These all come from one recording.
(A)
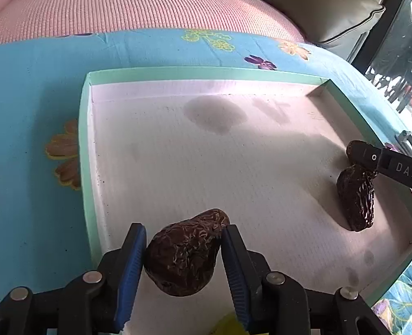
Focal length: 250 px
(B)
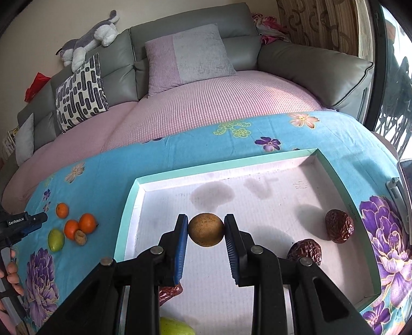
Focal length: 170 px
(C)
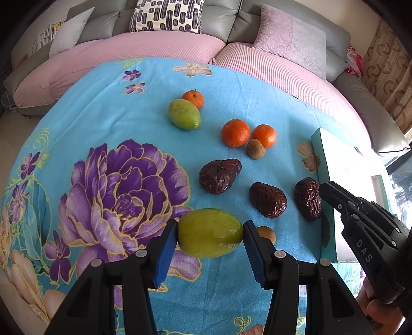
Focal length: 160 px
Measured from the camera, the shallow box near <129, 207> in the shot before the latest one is 21.3 cm away.
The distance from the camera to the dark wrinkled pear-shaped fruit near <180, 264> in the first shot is 10.6 cm.
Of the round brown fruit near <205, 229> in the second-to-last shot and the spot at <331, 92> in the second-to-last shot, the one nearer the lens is the round brown fruit near <205, 229> in the second-to-last shot.
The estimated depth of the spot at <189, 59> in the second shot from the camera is 62.0 cm.
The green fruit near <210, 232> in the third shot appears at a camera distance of 10.2 cm.
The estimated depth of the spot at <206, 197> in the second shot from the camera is 23.0 cm.
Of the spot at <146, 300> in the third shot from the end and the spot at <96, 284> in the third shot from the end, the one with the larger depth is the spot at <146, 300> in the third shot from the end.
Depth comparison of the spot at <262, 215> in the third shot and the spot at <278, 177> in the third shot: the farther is the spot at <278, 177> in the third shot.
